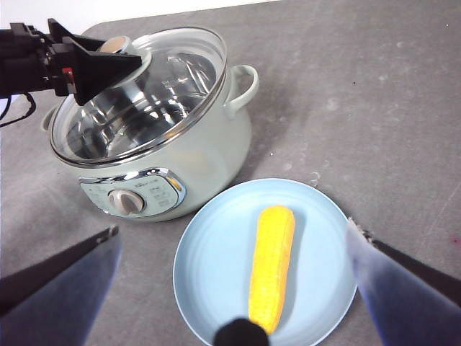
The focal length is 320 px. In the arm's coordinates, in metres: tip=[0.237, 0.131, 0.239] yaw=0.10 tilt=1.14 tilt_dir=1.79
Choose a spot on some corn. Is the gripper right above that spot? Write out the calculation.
Corn: pixel (276, 223)
Going straight down, the gripper lands: below the picture
Gap right in the picture ≈ -0.002 m
Gap up in the picture ≈ 0.124 m
Picture right, in the arm's axes = (cos(yaw), sin(yaw)) = (cos(0.10), sin(0.10)) = (0.995, 0.100)
Picture up, in the arm's axes = (-sin(yaw), cos(yaw)) = (-0.100, 0.995)
Move = gap right × picture right + gap up × picture up = -0.002 × (0.995, 0.100) + 0.124 × (-0.100, 0.995) = (-0.014, 0.123) m
Target = tip + move = (0.237, 0.131) + (-0.014, 0.123) = (0.223, 0.254) m
Distance to move = √((-0.014)² + 0.123²) = 0.124 m
Lined up (within 0.02 m)? 0.124 ≥ 0.02, so no
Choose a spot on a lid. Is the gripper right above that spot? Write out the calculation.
Lid: pixel (140, 113)
Going straight down, the gripper lands: below the picture
Gap right in the picture ≈ -0.193 m
Gap up in the picture ≈ 0.340 m
Picture right, in the arm's axes = (cos(yaw), sin(yaw)) = (cos(0.10), sin(0.10)) = (0.995, 0.100)
Picture up, in the arm's axes = (-sin(yaw), cos(yaw)) = (-0.100, 0.995)
Move = gap right × picture right + gap up × picture up = -0.193 × (0.995, 0.100) + 0.340 × (-0.100, 0.995) = (-0.226, 0.319) m
Target = tip + move = (0.237, 0.131) + (-0.226, 0.319) = (0.011, 0.450) m
Distance to move = √((-0.226)² + 0.319²) = 0.391 m
Lined up (within 0.02 m)? 0.391 ≥ 0.02, so no
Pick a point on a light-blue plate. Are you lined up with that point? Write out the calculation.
Light-blue plate: pixel (213, 259)
Going straight down, the gripper lands: below the picture
Gap right in the picture ≈ -0.083 m
Gap up in the picture ≈ 0.112 m
Picture right, in the arm's axes = (cos(yaw), sin(yaw)) = (cos(0.10), sin(0.10)) = (0.995, 0.100)
Picture up, in the arm's axes = (-sin(yaw), cos(yaw)) = (-0.100, 0.995)
Move = gap right × picture right + gap up × picture up = -0.083 × (0.995, 0.100) + 0.112 × (-0.100, 0.995) = (-0.094, 0.103) m
Target = tip + move = (0.237, 0.131) + (-0.094, 0.103) = (0.143, 0.234) m
Distance to move = √((-0.094)² + 0.103²) = 0.139 m
Lined up (within 0.02 m)? 0.139 ≥ 0.02, so no
